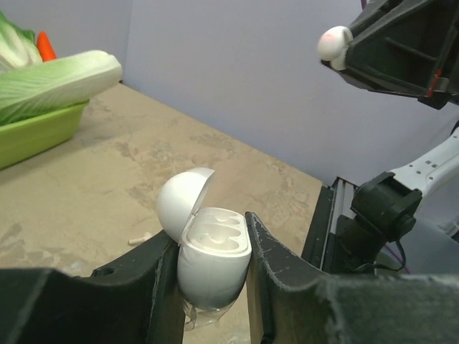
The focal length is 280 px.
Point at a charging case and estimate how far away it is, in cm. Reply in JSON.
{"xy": [211, 236], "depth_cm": 9.8}
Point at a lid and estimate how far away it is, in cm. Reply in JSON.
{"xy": [182, 193], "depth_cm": 9.3}
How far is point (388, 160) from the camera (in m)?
0.684
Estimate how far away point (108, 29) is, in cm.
76.6
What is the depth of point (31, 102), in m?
0.398
